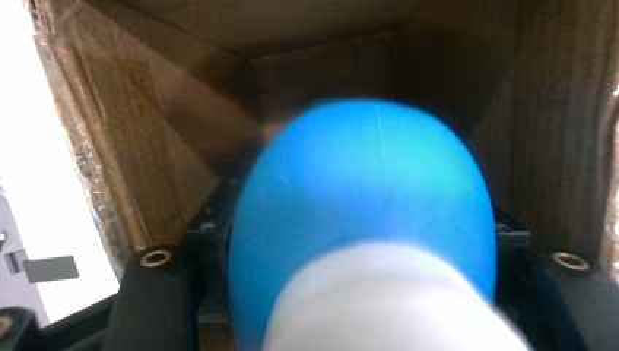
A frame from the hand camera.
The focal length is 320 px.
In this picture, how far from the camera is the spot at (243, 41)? about 14.2 cm
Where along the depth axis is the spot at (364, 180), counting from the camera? about 6.8 cm
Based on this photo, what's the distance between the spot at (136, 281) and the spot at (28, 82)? about 26.3 cm
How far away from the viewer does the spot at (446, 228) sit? about 6.9 cm
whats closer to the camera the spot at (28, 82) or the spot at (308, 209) the spot at (308, 209)
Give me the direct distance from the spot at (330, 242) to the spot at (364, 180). about 1.5 cm
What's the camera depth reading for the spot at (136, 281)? about 6.2 cm
